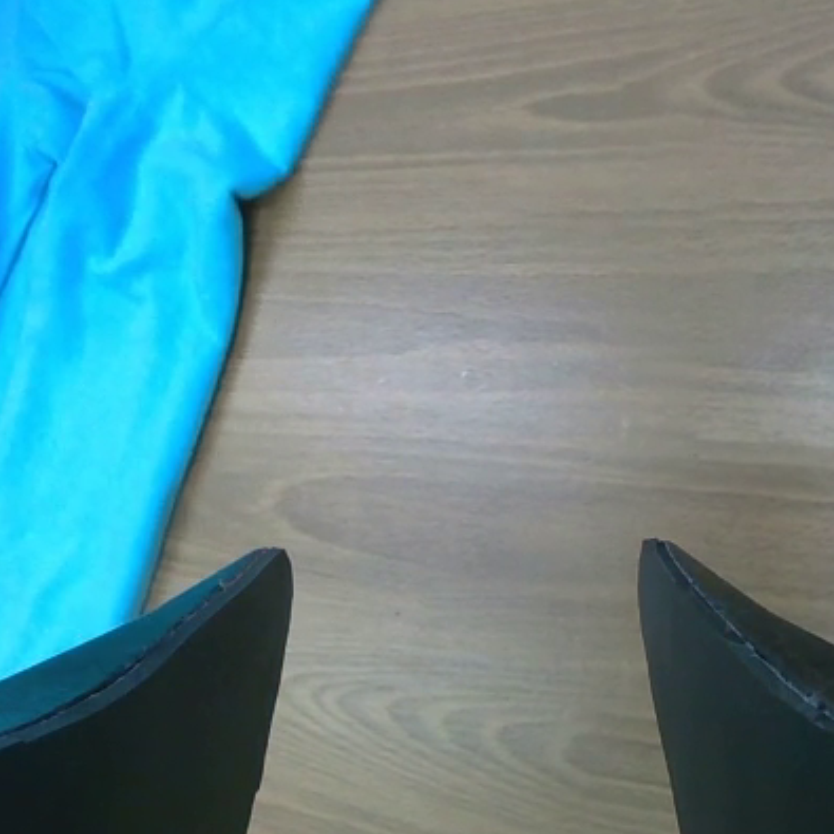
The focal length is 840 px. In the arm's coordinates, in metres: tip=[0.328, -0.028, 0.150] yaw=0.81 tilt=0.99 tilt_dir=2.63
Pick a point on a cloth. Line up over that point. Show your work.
Cloth: at (39, 262)
Going straight down, the gripper lands at: (616, 544)
Gap right in the picture: about -0.234 m
Gap up in the picture: about 0.117 m
Picture right, in the arm's axes = (cos(yaw), sin(yaw)) = (cos(0.81), sin(0.81)) = (0.689, 0.724)
Picture up, in the arm's axes = (-sin(yaw), cos(yaw)) = (-0.724, 0.689)
Move = gap right * picture right + gap up * picture up = -0.234 * (0.689, 0.724) + 0.117 * (-0.724, 0.689) = (-0.246, -0.089) m
Target = tip + move = (0.328, -0.028) + (-0.246, -0.089) = (0.082, -0.117) m
Length of the move = sqrt((-0.246)^2 + (-0.089)^2) = 0.262 m
Lined up before the move (within 0.02 m)? 0.262 >= 0.02, so no
